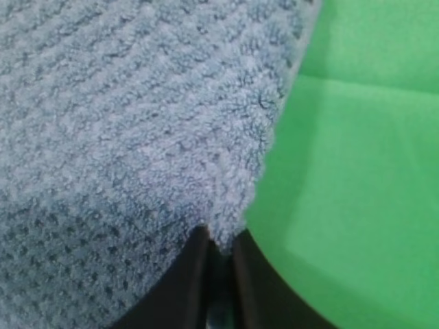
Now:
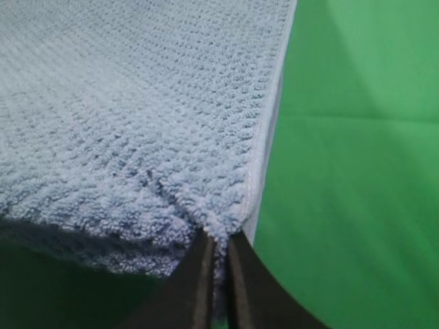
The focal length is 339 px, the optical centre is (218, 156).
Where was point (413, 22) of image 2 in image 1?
out of view
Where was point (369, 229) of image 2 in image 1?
out of view
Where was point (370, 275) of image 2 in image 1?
out of view
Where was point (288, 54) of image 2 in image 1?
out of view
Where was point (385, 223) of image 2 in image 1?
out of view
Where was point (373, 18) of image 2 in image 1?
out of view
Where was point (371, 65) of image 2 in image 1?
out of view
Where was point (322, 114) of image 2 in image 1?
out of view
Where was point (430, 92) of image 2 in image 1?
out of view
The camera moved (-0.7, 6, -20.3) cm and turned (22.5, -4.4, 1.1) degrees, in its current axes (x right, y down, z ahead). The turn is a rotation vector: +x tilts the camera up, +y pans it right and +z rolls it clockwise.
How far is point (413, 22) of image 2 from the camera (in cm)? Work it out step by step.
Same point in image 1: out of view, so can't triangulate
Depth ≈ 30.2 cm
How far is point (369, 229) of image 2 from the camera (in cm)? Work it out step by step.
Same point in image 1: out of view, so can't triangulate
Depth ≈ 27.6 cm
